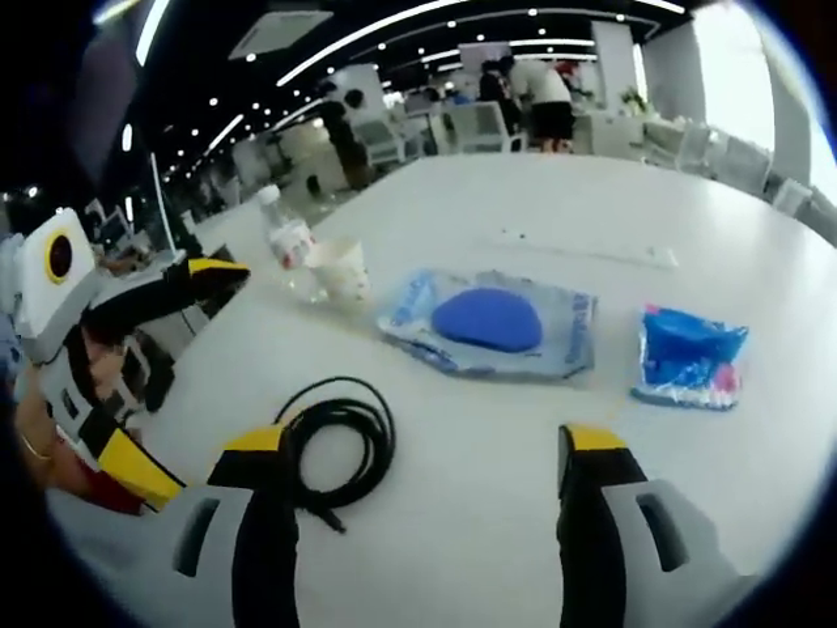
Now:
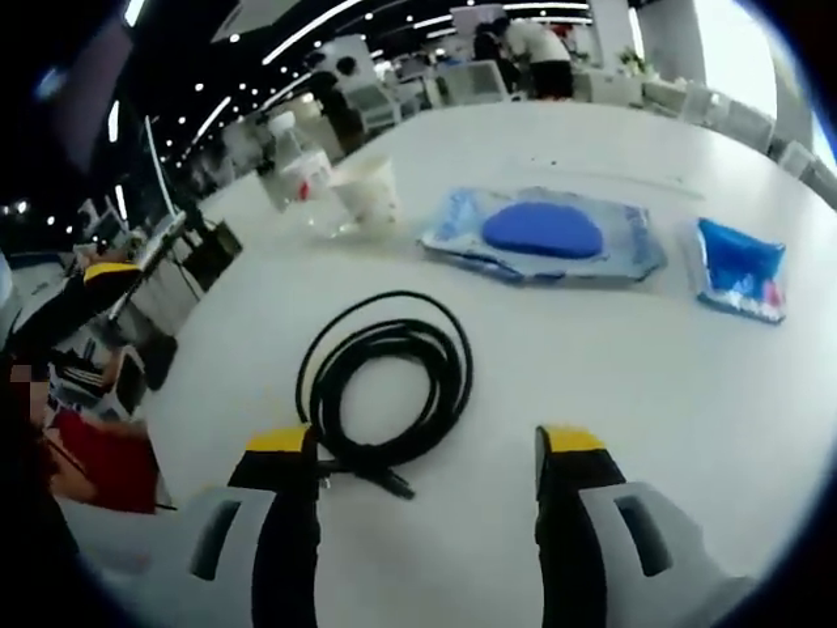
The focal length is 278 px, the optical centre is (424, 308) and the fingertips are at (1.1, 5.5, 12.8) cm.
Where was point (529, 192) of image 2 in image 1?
[485, 276]
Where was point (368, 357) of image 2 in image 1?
[322, 424]
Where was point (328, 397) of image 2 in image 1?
[291, 451]
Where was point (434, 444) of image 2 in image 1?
[365, 494]
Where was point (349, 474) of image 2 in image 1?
[302, 508]
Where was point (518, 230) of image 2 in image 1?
[463, 321]
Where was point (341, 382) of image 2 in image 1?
[302, 442]
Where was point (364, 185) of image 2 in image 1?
[333, 269]
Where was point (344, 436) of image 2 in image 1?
[301, 482]
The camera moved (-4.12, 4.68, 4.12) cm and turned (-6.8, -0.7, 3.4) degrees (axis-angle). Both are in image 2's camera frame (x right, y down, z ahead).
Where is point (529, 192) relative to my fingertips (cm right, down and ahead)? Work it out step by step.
Same point in image 1: (485, 276)
Lens distortion: too large to triangulate
Depth by eye ≈ 26.3 cm
Right of the camera ≈ 11.2 cm
Down from the camera ≈ -12.3 cm
From the fingertips = (right, down, depth) - fingertips = (11.2, -12.3, 26.3) - (1.1, 5.5, 12.8) = (10.1, -17.8, 13.5) cm
Between the fingers? no
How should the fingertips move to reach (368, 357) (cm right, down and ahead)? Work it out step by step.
Same point in image 1: (322, 424)
Lens distortion: too large to triangulate
Depth by eye ≈ 19.4 cm
Right of the camera = (x - centre x) × depth / focal length = (368 - 424) × 19.4 / 278 = -3.9 cm
Down from the camera = (y - centre y) × depth / focal length = (357 - 308) × 19.4 / 278 = 3.4 cm
From the fingertips = (right, down, depth) - fingertips = (-3.9, 3.4, 19.4) - (1.1, 5.5, 12.8) = (-5.0, -2.1, 6.6) cm
Between the fingers? no
